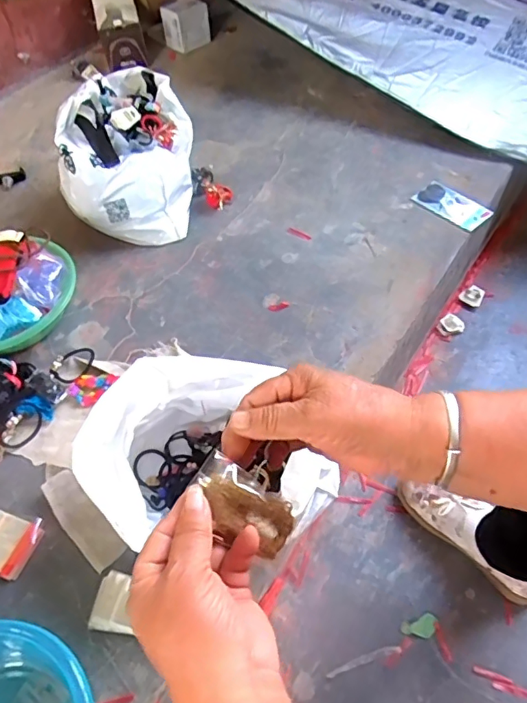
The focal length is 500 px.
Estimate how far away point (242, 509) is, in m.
0.316
